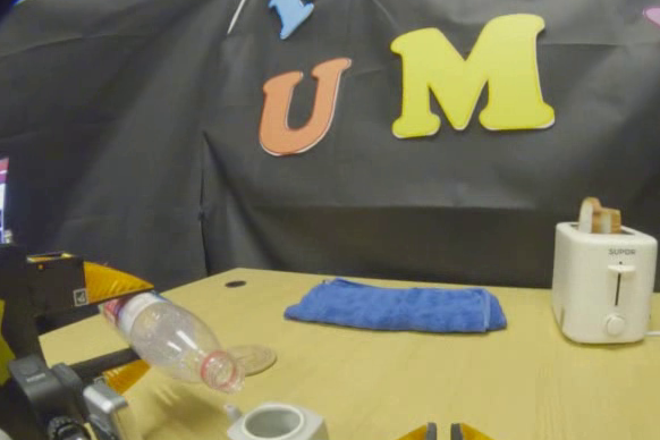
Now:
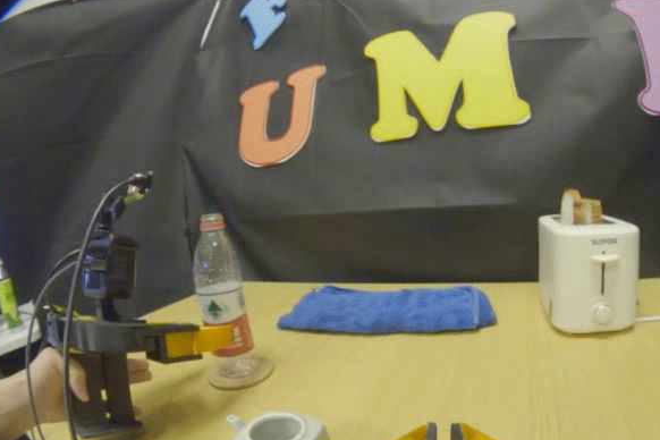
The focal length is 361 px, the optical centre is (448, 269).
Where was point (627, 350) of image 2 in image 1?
[637, 363]
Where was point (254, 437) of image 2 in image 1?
[250, 428]
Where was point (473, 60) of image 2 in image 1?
[500, 62]
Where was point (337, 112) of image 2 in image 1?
[360, 106]
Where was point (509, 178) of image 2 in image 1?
[529, 182]
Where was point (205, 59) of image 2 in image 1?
[231, 46]
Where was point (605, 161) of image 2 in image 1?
[626, 171]
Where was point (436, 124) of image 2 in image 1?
[458, 123]
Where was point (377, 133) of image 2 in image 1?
[398, 129]
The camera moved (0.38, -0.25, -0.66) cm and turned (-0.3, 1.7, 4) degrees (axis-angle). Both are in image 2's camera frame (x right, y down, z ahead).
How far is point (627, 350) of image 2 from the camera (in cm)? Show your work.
Same point in image 1: (637, 363)
Lens distortion: too large to triangulate
Estimated depth ≈ 40.6 cm
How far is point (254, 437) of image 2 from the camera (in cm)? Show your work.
Same point in image 1: (250, 428)
Lens distortion: too large to triangulate
Estimated depth ≈ 20.2 cm
